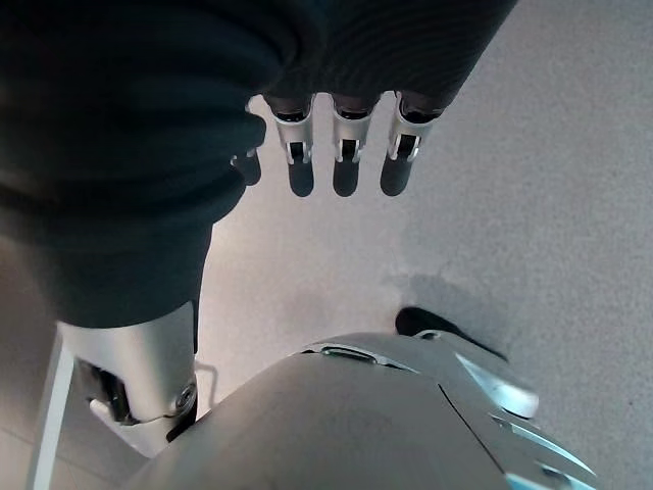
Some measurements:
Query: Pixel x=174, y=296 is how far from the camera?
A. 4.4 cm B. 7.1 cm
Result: B. 7.1 cm
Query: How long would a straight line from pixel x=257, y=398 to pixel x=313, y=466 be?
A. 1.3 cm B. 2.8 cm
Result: B. 2.8 cm
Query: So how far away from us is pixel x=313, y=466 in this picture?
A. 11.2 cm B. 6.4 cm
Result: B. 6.4 cm
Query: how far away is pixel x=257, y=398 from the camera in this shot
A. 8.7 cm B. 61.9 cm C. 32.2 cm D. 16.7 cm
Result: A. 8.7 cm
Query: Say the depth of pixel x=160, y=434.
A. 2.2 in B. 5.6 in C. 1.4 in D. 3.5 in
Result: D. 3.5 in
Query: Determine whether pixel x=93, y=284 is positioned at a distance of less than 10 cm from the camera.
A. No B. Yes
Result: B. Yes
